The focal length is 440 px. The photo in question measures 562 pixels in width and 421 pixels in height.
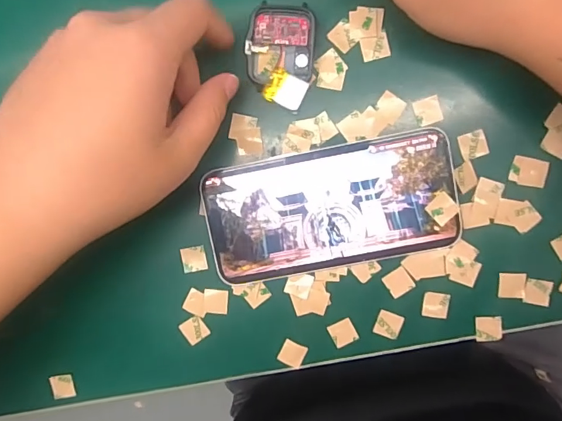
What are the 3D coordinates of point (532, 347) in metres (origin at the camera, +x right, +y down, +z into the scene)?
(0.251, 0.137, 0.441)

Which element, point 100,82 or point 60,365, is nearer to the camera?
point 100,82

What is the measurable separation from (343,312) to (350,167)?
9.0cm

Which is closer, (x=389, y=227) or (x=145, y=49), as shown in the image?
(x=145, y=49)

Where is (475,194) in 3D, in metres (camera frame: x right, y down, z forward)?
(0.114, -0.009, 0.260)

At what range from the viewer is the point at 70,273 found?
271 millimetres

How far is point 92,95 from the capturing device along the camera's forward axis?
0.18 m

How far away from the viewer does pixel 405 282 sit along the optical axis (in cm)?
26.9

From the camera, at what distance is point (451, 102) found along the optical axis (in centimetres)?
25.6

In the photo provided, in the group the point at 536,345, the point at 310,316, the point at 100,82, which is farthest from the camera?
the point at 536,345

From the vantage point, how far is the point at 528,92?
24.9 centimetres

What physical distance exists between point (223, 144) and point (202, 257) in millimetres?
72

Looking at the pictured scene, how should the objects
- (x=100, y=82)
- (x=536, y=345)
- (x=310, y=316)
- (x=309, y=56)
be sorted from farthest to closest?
(x=536, y=345) → (x=310, y=316) → (x=309, y=56) → (x=100, y=82)

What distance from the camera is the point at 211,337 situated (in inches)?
11.17

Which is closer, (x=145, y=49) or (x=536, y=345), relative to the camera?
(x=145, y=49)

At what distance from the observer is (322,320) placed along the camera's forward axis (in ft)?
0.90

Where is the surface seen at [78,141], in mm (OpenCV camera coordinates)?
(-80, -27, 174)

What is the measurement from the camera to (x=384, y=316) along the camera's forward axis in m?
0.27

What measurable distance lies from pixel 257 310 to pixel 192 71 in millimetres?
148

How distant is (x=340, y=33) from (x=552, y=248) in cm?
17.8

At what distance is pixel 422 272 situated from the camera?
26.7 centimetres

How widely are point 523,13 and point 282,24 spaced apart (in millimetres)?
120

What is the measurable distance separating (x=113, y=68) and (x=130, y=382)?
21.0 cm
